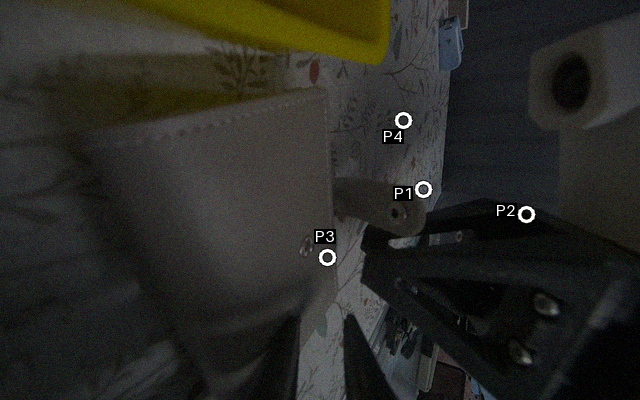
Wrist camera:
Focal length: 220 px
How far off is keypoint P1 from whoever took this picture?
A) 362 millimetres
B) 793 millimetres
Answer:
A)
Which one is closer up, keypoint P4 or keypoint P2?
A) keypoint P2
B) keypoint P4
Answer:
A)
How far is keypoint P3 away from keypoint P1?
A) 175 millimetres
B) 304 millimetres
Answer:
B)
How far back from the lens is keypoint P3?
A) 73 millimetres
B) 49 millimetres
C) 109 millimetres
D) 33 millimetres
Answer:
C)
